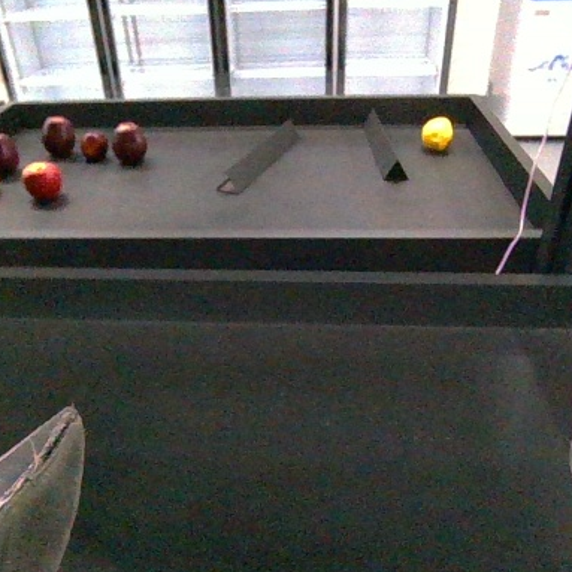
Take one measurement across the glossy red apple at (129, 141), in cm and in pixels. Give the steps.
Physical size ≈ 9.7 cm
Opposite edges: (129, 121), (129, 165)
Size in the image = 165 − 121 = 44 px
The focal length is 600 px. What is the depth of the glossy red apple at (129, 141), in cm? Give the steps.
Depth = focal length × physical size ÷ size in the image = 600 × 9.7 ÷ 44 = 132.3 cm
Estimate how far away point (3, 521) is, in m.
0.073
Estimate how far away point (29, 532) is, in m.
0.079
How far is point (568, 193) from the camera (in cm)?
78.4
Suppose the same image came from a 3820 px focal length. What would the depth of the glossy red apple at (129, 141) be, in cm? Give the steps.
Depth = focal length × physical size ÷ size in the image = 3820 × 9.7 ÷ 44 = 842.1 cm
